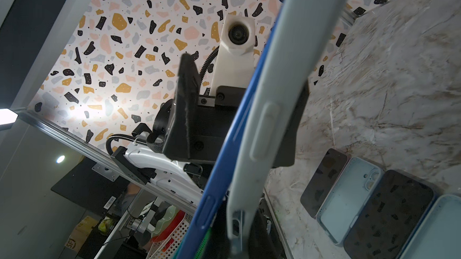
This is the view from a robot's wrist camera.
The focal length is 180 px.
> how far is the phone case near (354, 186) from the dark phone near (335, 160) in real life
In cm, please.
7.4 centimeters
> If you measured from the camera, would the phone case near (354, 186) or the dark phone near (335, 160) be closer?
the phone case
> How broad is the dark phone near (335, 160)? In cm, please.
5.2 centimeters
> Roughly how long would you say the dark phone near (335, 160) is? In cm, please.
14.6 centimeters
